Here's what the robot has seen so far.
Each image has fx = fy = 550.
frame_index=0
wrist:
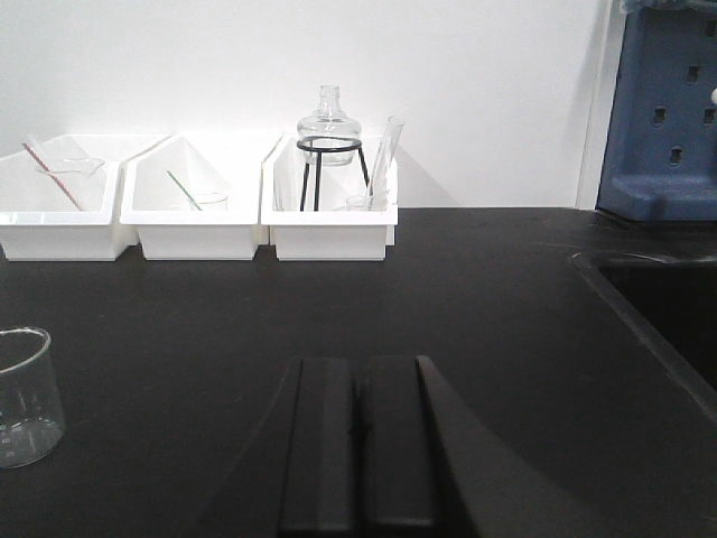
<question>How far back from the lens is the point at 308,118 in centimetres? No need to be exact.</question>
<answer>69</answer>
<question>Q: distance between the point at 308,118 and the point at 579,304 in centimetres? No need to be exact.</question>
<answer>38</answer>
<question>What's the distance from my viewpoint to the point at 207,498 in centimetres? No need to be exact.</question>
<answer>33</answer>
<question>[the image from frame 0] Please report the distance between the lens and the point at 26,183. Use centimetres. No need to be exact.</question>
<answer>69</answer>
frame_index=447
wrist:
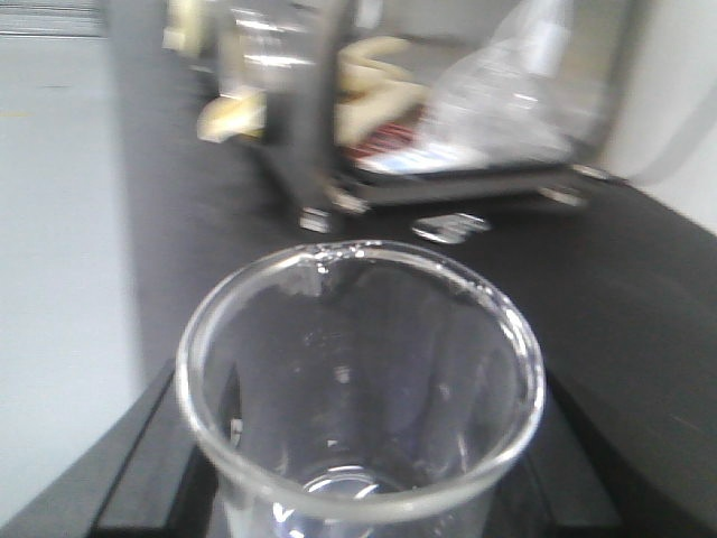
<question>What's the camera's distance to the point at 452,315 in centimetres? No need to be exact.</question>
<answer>12</answer>
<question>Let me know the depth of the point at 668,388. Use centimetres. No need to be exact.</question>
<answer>48</answer>
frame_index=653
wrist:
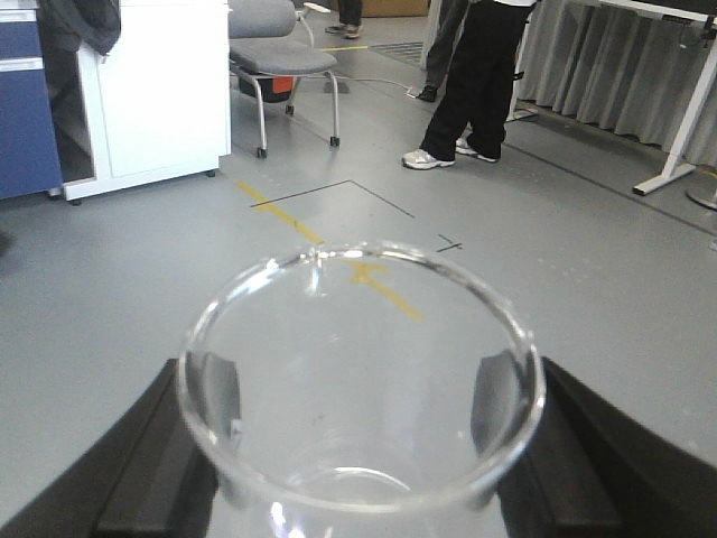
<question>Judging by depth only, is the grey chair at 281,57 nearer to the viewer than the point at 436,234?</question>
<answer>No.</answer>
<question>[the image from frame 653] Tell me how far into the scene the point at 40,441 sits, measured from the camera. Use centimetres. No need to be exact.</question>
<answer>123</answer>
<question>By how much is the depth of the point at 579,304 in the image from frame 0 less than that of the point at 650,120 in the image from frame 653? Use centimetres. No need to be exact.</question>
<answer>279</answer>
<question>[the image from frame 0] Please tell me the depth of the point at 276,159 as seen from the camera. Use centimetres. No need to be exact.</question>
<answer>68</answer>
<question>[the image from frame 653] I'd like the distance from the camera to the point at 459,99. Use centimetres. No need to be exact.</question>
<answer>266</answer>
